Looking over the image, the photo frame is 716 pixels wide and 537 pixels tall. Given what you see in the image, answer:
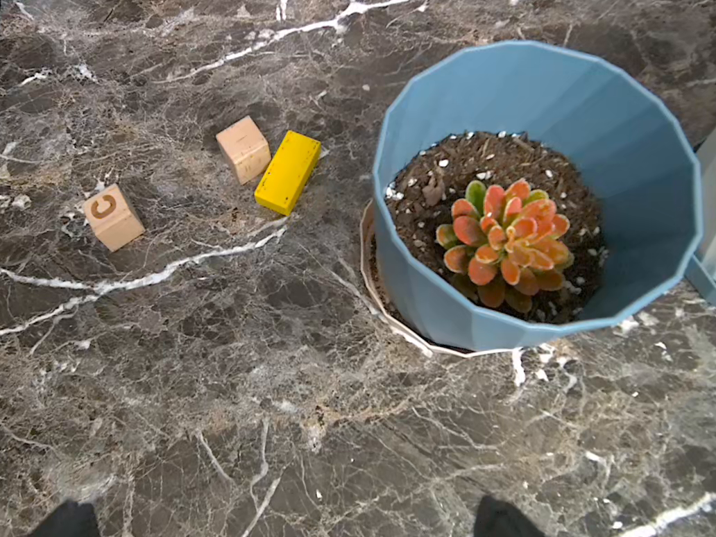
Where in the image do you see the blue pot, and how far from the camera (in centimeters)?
(538,91), 26.6 centimeters

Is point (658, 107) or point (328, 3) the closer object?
point (658, 107)

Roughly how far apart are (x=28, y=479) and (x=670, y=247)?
1.230ft

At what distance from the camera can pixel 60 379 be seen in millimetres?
298

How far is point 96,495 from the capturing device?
0.903 feet

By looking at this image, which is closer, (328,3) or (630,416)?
(630,416)

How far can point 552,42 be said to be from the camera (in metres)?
0.412

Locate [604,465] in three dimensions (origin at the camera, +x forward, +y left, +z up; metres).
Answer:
(0.300, -0.139, -0.106)

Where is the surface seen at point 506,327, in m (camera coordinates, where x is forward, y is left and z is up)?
(0.206, -0.059, -0.023)

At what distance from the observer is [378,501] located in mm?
285

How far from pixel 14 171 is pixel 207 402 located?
0.255m

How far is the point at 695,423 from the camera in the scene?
0.311m

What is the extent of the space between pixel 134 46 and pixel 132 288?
0.737ft

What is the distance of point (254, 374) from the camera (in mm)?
306

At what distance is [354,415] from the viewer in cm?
30.2

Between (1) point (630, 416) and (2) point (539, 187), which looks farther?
(1) point (630, 416)

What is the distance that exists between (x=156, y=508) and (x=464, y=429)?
195 mm

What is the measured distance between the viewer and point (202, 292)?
12.77 inches
